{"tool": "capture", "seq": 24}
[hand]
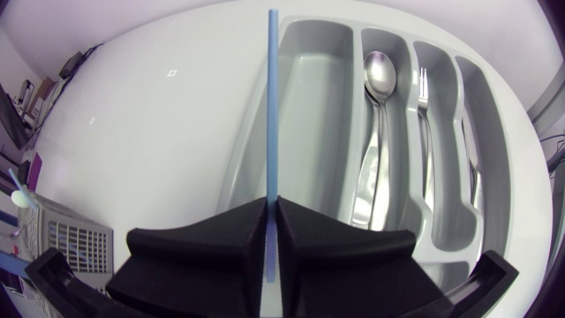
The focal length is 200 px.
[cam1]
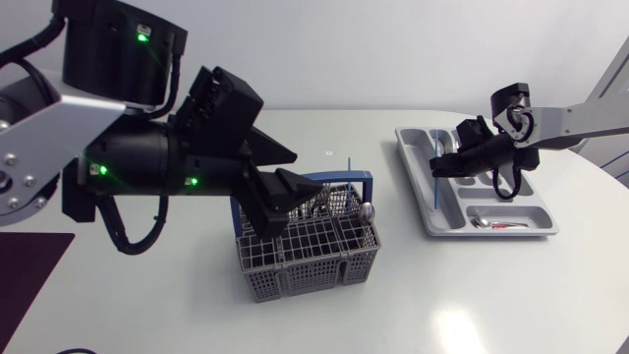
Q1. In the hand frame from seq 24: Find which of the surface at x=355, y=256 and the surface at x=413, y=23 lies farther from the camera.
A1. surface at x=413, y=23

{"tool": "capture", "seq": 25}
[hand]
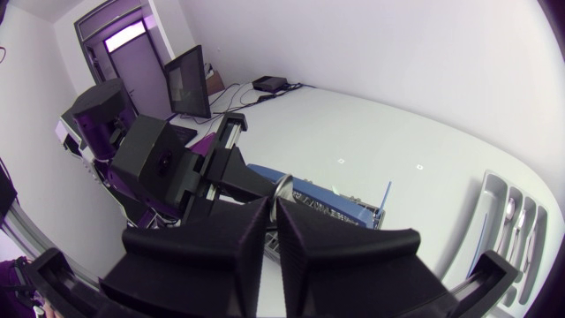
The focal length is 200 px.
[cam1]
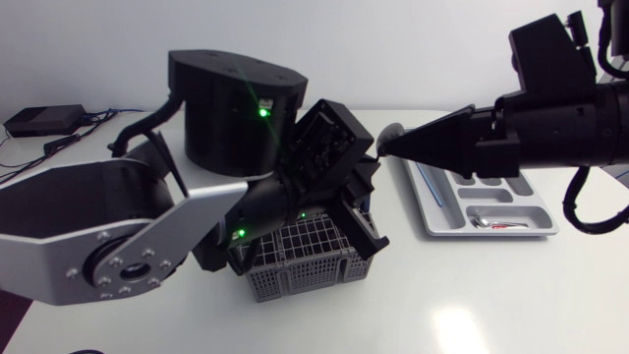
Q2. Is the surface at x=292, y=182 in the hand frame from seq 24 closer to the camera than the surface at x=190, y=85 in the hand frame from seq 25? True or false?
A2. true

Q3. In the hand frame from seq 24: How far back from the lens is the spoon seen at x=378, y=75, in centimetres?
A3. 19.3

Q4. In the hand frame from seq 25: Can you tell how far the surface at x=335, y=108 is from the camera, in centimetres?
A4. 81.0

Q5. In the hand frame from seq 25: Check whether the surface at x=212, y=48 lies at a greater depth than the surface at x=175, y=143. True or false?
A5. true

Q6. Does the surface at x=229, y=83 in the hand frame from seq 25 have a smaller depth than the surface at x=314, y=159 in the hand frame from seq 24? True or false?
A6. false

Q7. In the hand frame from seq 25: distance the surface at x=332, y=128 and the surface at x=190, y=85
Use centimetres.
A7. 79.9

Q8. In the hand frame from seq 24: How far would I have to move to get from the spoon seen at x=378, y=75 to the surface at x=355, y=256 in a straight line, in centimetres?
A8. 21.2

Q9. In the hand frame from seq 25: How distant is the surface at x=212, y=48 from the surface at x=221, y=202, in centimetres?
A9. 224.5

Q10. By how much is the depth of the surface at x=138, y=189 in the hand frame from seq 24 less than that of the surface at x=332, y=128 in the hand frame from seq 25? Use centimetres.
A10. 49.2

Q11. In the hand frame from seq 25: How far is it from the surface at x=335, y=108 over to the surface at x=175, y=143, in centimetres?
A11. 77.4

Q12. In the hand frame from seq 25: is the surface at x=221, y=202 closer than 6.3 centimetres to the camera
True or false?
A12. false

